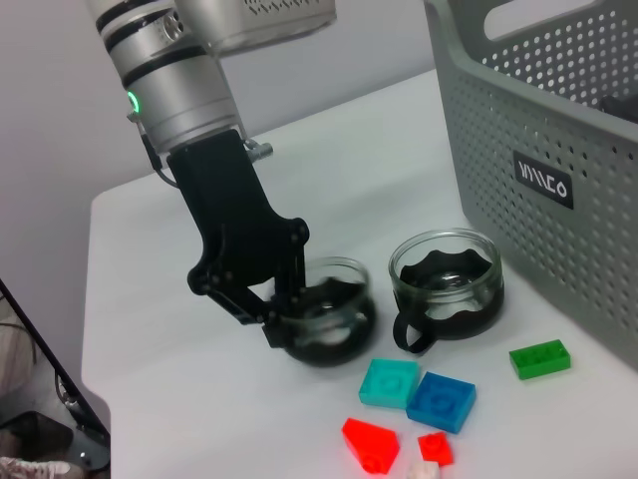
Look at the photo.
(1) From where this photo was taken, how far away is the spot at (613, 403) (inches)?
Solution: 13.5 inches
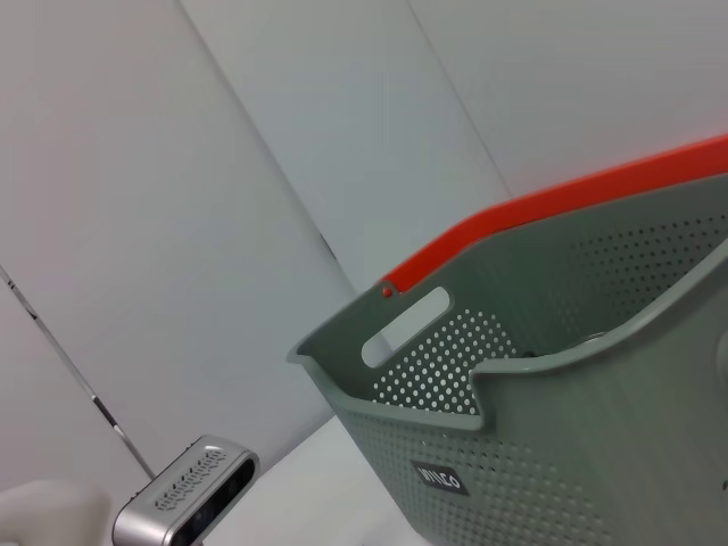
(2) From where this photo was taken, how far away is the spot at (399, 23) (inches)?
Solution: 27.0 inches
